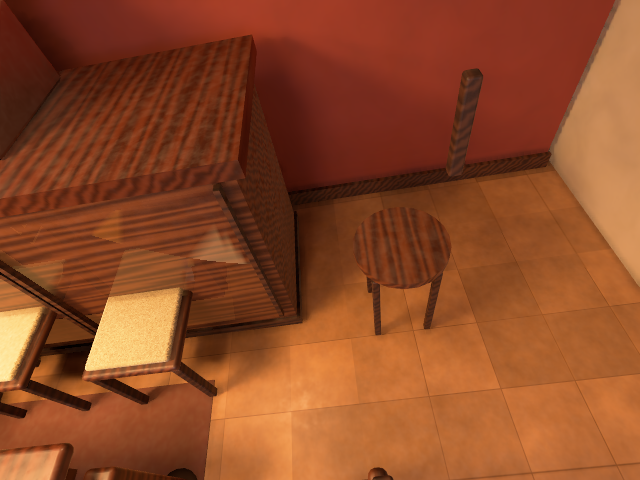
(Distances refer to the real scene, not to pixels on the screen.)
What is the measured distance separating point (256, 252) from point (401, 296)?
101.8cm

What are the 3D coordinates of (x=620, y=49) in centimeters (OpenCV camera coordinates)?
(160.9, -102.0, 191.4)

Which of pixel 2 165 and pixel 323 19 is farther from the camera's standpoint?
pixel 323 19

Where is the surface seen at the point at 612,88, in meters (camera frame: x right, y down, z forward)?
(1.640, -0.850, 2.004)

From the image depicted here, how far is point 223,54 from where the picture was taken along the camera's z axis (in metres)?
1.625

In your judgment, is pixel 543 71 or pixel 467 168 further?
pixel 467 168

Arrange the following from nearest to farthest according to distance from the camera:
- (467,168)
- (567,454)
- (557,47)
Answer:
(567,454)
(557,47)
(467,168)

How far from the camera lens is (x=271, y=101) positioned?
2.154m

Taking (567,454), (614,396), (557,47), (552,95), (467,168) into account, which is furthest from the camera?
(467,168)

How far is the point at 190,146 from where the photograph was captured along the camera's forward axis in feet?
4.016

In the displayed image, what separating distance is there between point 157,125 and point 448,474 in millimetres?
1934

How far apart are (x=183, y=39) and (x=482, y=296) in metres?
2.178

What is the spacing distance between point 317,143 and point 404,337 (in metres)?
1.361

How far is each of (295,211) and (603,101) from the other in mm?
2013

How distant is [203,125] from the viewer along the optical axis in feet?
4.238

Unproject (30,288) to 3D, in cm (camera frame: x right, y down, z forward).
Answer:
(-133.1, 22.3, 164.3)

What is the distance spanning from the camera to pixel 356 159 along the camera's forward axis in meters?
2.548

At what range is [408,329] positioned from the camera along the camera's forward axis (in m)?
2.062

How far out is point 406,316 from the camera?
2.111 metres

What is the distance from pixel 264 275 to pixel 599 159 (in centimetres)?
213.1

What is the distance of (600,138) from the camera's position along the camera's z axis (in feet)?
7.046

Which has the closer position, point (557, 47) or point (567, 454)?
point (567, 454)

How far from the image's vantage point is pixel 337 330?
2121 millimetres
